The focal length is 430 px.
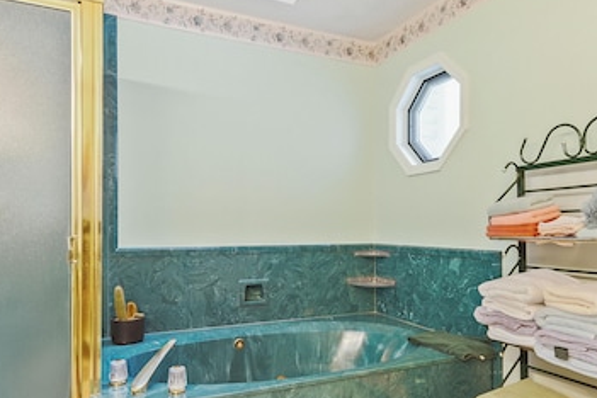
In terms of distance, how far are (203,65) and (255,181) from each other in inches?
31.0

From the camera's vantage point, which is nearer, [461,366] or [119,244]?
[461,366]

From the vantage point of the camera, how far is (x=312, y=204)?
121 inches

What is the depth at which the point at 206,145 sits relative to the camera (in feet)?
9.17

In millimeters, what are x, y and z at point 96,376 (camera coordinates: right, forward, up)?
(-730, 1561, -649)

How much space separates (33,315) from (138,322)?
0.90m

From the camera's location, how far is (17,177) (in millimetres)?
1515

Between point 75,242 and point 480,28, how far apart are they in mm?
2234

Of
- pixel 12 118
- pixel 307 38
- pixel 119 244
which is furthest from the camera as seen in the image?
pixel 307 38

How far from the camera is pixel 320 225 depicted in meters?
3.09

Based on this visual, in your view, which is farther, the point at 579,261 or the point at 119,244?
the point at 119,244

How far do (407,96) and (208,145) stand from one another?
1384mm

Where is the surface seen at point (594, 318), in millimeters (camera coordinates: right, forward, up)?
(960, 1344, -391)

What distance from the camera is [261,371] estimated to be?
2.53m

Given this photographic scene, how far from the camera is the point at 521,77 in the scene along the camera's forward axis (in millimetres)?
2139

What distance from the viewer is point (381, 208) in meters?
3.19

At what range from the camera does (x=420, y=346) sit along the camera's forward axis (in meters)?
2.21

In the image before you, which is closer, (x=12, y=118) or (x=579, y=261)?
(x=12, y=118)

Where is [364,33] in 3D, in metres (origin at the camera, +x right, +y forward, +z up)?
(0.48, 3.15, 1.16)

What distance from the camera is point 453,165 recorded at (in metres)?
2.54

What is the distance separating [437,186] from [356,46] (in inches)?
50.2

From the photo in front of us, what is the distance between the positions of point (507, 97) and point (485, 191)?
0.49 metres

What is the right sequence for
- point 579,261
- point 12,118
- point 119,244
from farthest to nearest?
point 119,244, point 579,261, point 12,118
